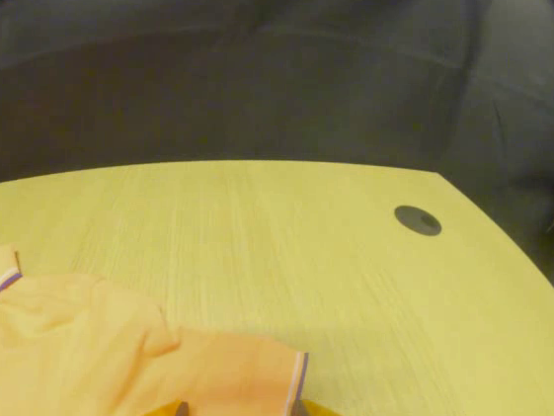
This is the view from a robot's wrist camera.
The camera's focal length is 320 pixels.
does the spot at pixel (196,87) sit further than 70 centimetres away from the lens -> no
What is the true 3D distance from the spot at pixel (196,87) to the spot at pixel (454,362)? [centimetres] Answer in a sentence. -> The actual distance between the spot at pixel (196,87) and the spot at pixel (454,362) is close to 38.1 centimetres.
the spot at pixel (416,167) vs the spot at pixel (249,373), which is further away
Answer in a sentence. -> Checking the spot at pixel (416,167) against the spot at pixel (249,373), the farther from the camera turns out to be the spot at pixel (416,167).
What's the distance to the spot at pixel (96,328) from the camera position? [centimetres] Answer in a sentence. -> From the viewpoint of this photo, the spot at pixel (96,328) is 15.0 centimetres away.
Would the spot at pixel (175,78) be more than 60 centimetres from the camera in this shot? -> no
